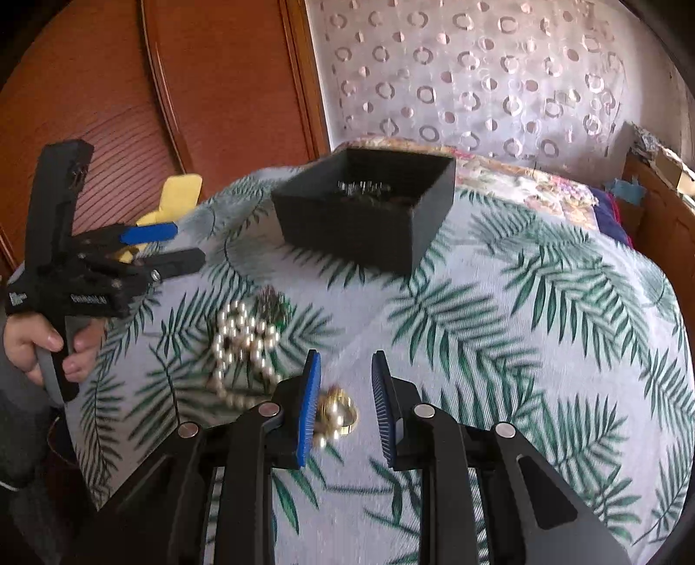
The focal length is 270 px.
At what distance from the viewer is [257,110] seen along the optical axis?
90.6 centimetres

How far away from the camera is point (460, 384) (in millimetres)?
133

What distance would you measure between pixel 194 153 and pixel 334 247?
88.6 cm

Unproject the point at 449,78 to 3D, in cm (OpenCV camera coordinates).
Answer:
(73.1, -151.3, 132.2)

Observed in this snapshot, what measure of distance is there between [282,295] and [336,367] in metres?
0.076

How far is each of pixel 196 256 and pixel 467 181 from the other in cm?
106.7

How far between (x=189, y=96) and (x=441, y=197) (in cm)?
96.7

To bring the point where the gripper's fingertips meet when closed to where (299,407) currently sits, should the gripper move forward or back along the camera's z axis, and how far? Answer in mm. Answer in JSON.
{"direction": "back", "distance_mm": 48}

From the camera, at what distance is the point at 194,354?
0.175 metres

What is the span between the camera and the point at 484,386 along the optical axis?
129 mm

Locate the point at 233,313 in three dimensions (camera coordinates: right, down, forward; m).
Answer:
(-0.087, 0.016, 0.195)

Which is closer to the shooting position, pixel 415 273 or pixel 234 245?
pixel 415 273

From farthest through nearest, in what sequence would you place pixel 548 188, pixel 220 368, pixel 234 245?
pixel 548 188 → pixel 234 245 → pixel 220 368

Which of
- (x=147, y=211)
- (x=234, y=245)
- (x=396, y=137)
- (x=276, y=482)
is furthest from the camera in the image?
(x=396, y=137)

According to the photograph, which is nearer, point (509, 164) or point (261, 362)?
point (261, 362)

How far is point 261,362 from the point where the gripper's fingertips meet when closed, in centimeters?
6.4

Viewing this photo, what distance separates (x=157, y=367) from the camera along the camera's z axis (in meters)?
0.169

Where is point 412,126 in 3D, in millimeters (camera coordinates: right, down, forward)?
(520, -1297, 1741)

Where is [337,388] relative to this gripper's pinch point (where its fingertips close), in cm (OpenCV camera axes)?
(-0.6, 1.7, 1.5)

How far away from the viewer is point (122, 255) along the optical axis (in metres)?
0.447

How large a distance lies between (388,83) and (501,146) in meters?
0.968

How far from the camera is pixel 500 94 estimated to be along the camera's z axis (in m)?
1.216

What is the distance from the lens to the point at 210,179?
0.856m

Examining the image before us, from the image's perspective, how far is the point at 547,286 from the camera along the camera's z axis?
0.168m

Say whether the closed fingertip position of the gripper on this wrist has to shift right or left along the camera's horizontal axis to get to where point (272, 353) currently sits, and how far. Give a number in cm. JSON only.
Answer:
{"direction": "left", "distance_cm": 4.9}

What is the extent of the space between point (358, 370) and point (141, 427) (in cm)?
16.4

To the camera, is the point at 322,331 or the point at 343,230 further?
the point at 343,230
